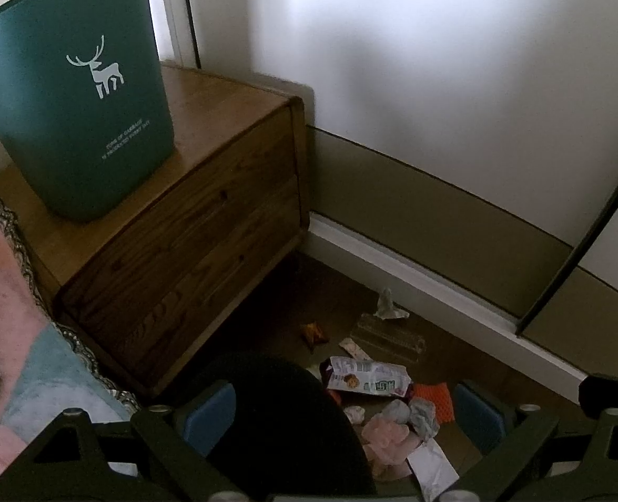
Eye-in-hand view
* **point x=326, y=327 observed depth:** 35.1 in
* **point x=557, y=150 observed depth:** 19.0 in
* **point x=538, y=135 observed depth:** 19.3 in
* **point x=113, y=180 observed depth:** 19.1 in
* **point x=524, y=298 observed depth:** 27.7 in
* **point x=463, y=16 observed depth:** 17.5 in
